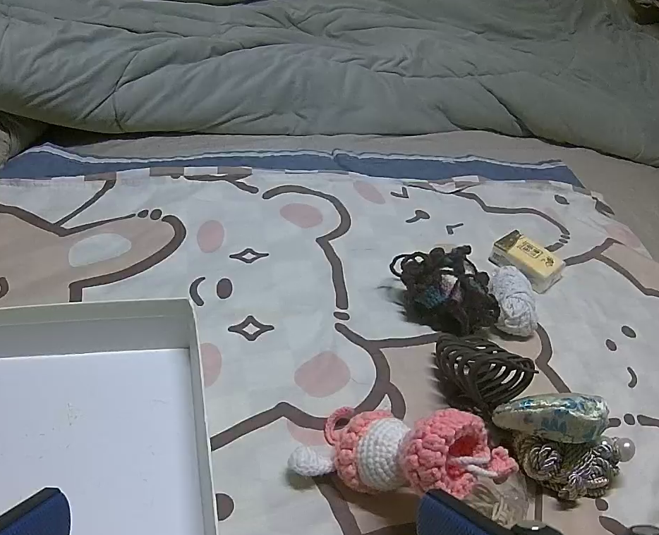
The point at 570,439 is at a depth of 320 millimeters.
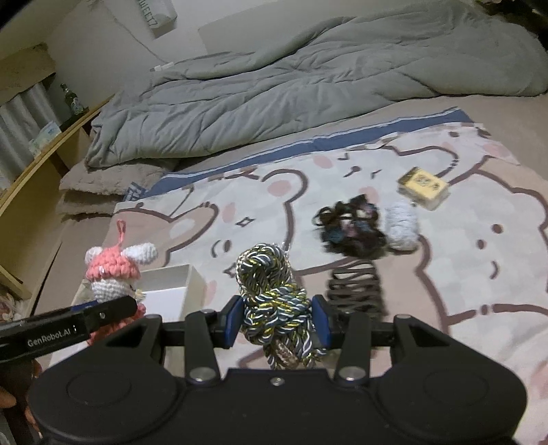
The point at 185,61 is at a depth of 818 millimeters.
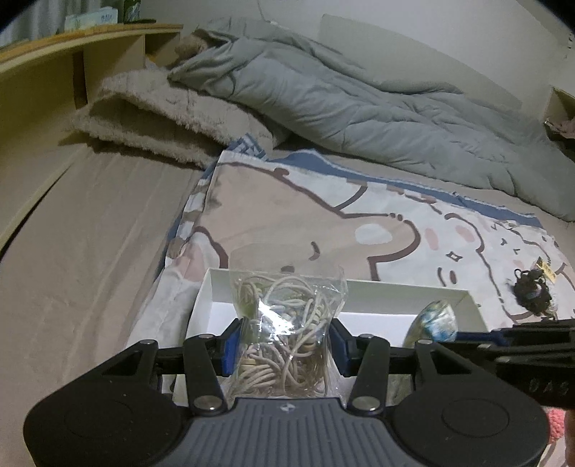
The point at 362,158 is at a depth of 616 millimeters.
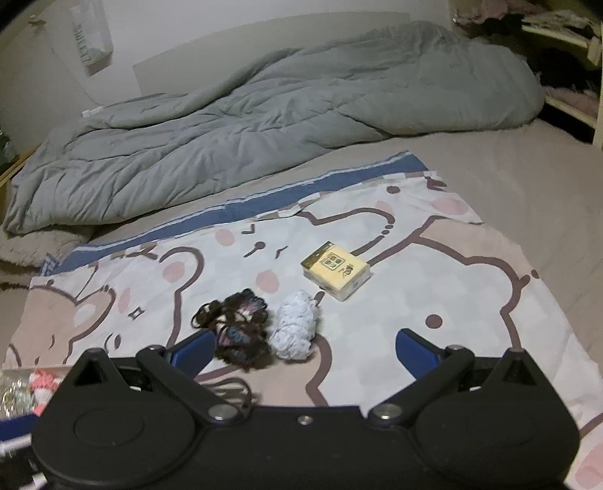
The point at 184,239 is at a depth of 454 millimeters.
